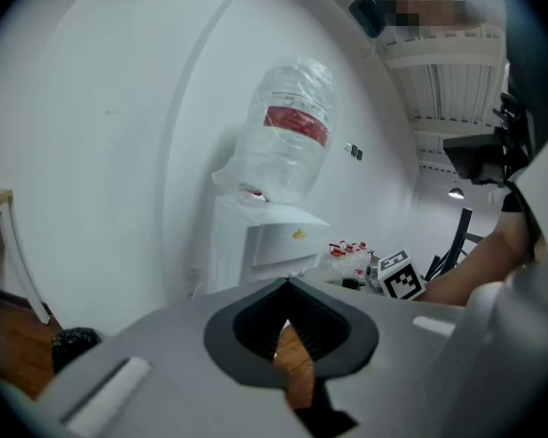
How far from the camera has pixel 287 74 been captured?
278 millimetres

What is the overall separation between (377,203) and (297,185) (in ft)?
5.908

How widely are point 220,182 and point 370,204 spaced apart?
175.1cm

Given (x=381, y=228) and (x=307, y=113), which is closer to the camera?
(x=307, y=113)

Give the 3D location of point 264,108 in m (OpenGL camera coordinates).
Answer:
(-0.024, 0.290, -0.318)

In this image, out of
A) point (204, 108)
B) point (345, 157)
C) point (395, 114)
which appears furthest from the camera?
point (395, 114)

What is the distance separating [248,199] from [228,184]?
74 millimetres

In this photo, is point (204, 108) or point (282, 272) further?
point (204, 108)

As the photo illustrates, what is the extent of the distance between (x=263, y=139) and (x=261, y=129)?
33 millimetres

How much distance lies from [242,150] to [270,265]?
31.0 cm

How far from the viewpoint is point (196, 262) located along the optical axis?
26.90 inches

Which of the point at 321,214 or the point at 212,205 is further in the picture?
the point at 321,214

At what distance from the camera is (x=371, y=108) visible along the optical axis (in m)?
1.063

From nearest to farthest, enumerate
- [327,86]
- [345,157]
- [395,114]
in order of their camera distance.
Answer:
[327,86] < [345,157] < [395,114]

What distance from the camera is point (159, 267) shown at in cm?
57.4

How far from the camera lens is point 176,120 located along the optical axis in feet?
1.474

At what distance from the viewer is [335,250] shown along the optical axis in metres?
1.248

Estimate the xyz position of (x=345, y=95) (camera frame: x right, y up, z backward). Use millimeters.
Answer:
(580, 981, -859)

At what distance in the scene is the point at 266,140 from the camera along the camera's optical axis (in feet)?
1.076

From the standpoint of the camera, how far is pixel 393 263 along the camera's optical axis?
20.2 centimetres

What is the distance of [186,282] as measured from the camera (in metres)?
0.679

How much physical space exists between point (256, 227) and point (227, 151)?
1.573 feet

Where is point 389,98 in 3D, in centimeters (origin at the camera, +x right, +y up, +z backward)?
(151.0, 152.8, -120.2)
